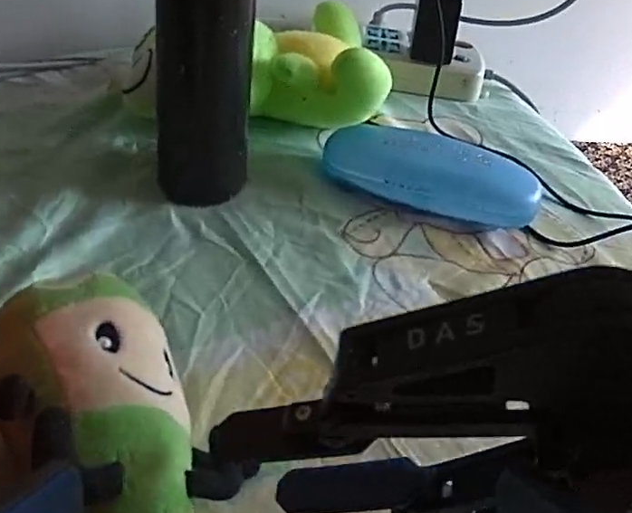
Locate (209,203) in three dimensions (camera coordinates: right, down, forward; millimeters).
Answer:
(-66, -34, 419)

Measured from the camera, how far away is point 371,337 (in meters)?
0.169

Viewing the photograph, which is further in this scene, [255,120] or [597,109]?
[597,109]

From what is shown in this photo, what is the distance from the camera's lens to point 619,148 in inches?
34.91

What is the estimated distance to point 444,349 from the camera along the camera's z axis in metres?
0.156

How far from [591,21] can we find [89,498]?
2.646 ft

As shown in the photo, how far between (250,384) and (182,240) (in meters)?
0.115

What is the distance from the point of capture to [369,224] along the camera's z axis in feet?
1.394

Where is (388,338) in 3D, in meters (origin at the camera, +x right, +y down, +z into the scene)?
(0.018, 0.020, 0.166)

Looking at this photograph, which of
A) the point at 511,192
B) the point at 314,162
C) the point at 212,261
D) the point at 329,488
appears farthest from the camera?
the point at 314,162

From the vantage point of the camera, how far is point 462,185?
0.429 metres

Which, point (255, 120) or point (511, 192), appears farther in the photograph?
point (255, 120)

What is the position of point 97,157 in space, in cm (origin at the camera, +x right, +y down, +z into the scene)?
(-15.0, -6.9, 44.5)

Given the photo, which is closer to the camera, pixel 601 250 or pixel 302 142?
pixel 601 250

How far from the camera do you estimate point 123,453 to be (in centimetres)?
20.5

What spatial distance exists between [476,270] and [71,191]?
0.258 meters

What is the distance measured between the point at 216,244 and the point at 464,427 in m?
0.248

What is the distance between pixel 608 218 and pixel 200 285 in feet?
1.013

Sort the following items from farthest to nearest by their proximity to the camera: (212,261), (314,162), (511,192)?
(314,162) > (511,192) > (212,261)

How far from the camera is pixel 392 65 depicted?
0.575 meters

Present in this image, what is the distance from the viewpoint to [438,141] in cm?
44.4

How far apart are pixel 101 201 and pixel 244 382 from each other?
0.170 metres

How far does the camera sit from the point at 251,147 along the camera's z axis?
1.568 ft
